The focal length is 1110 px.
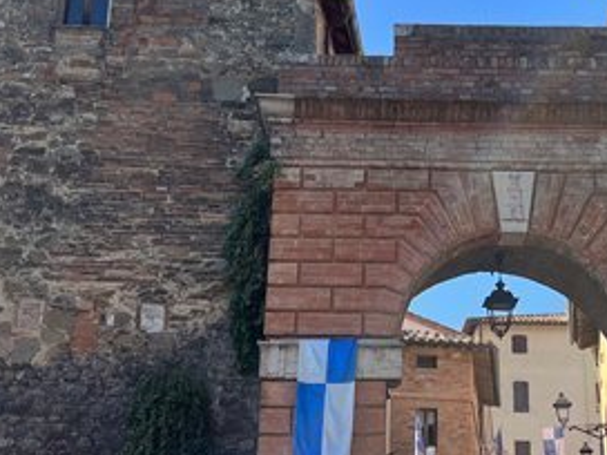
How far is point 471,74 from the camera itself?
1403 centimetres

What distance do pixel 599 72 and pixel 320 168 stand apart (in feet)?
12.3

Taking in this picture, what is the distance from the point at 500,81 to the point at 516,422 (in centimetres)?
3743

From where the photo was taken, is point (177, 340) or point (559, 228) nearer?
point (559, 228)

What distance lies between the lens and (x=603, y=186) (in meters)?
13.5

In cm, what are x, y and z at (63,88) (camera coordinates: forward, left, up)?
(1804, 366, 216)

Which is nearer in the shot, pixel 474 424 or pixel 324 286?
pixel 324 286

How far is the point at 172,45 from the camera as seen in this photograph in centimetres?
1825

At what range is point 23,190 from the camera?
17.4 m

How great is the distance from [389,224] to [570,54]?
10.7ft

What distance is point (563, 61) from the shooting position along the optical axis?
13909mm

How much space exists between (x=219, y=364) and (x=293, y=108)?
164 inches

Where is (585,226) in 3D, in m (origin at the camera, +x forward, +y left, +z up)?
(13.41, -3.48, 0.02)

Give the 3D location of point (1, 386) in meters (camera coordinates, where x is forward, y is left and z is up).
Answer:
(16.33, 4.18, -2.25)

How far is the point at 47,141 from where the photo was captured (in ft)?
58.0

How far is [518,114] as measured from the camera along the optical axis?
13.7 m

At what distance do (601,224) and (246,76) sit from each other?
687 cm

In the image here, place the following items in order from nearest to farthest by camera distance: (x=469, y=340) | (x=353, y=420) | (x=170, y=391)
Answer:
(x=353, y=420)
(x=170, y=391)
(x=469, y=340)

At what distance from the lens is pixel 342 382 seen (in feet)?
42.1

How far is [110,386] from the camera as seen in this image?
16.2 m

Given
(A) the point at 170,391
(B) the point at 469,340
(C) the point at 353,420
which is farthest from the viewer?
(B) the point at 469,340

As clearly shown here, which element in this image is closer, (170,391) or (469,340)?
(170,391)

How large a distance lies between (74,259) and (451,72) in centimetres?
637
